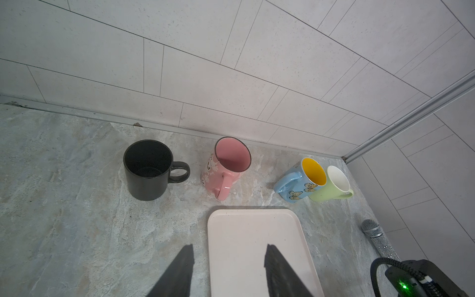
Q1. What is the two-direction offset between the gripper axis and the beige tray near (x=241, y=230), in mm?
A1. 25 mm to the right, 234 mm down

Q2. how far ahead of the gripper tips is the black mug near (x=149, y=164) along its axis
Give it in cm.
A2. roughly 25.6 cm

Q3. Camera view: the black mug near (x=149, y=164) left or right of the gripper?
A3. left

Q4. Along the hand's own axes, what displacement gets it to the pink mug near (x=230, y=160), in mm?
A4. 2 mm to the left, 109 mm down, 302 mm forward

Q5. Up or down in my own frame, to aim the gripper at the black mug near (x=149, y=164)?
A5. down

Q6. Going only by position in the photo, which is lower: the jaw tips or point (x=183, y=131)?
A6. the jaw tips

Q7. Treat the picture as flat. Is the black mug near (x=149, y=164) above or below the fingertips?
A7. above

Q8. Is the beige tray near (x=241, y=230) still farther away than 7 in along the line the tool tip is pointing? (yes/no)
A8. yes

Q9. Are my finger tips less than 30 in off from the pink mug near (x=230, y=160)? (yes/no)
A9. yes

